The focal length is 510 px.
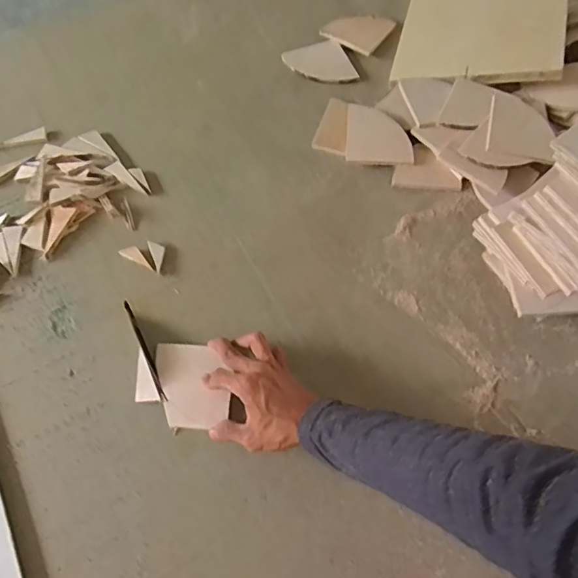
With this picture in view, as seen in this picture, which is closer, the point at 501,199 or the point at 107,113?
the point at 501,199

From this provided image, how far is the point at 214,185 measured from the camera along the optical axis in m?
0.75

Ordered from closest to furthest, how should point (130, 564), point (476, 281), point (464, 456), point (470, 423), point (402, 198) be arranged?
point (464, 456), point (130, 564), point (470, 423), point (476, 281), point (402, 198)

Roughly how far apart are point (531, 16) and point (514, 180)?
9.54 inches

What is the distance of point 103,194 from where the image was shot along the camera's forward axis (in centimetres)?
73.1

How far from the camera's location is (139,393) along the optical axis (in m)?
0.61

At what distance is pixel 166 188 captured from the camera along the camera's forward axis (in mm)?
747

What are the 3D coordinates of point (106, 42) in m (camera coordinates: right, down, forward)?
(-0.315, -0.427, 0.880)

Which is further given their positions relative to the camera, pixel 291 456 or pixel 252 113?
pixel 252 113

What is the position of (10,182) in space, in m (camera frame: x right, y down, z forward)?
(-0.407, -0.156, 0.744)

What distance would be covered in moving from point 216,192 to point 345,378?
1.090 feet

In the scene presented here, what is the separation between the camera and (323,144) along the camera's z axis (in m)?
0.77

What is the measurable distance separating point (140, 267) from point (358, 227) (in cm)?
30.7

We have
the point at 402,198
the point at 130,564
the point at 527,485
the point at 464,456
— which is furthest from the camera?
the point at 402,198

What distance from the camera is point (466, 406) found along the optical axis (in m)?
0.60

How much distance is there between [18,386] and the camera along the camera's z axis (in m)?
0.62

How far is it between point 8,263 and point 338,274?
44.4cm

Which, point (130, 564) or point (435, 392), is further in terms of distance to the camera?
point (435, 392)

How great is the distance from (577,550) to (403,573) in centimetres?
25.8

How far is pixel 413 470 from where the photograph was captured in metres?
0.43

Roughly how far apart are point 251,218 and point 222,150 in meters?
0.13

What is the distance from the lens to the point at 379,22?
2.877 feet

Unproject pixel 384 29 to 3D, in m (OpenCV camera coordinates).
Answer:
(0.164, -0.446, 0.872)
